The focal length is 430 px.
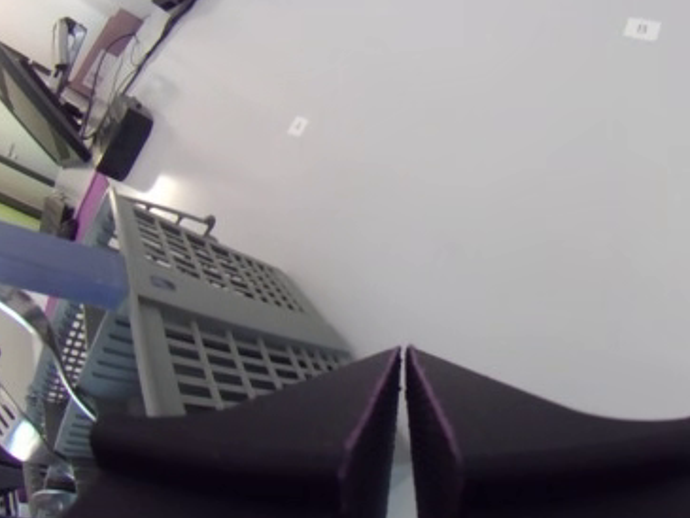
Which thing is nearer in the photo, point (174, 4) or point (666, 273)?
point (666, 273)

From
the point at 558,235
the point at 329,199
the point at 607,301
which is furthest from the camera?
the point at 329,199

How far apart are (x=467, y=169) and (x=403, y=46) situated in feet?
0.39

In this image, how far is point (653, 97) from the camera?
0.14m

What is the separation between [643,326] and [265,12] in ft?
1.59

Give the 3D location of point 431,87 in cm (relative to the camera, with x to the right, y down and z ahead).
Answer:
(4.8, -9.9, 23.0)

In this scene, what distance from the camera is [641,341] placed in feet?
0.41

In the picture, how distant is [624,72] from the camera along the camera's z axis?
156 mm

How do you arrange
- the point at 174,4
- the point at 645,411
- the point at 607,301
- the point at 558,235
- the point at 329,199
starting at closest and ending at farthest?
the point at 645,411 → the point at 607,301 → the point at 558,235 → the point at 329,199 → the point at 174,4

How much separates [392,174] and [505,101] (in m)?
0.07

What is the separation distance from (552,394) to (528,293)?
0.139 ft

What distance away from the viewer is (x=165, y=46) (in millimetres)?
731

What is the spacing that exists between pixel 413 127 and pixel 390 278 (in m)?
0.09

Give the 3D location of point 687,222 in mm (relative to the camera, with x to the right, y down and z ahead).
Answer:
(129, -13, 125)

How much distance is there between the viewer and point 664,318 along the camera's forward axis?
0.12m

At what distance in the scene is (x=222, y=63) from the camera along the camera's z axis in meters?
0.46

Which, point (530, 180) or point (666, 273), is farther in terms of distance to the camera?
point (530, 180)

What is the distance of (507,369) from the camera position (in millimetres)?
158

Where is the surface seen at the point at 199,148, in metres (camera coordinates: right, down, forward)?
(-0.150, -0.110, 0.410)

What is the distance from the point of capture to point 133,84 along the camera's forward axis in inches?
31.48

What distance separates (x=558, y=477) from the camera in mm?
38

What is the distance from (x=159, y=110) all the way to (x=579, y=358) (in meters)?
0.61
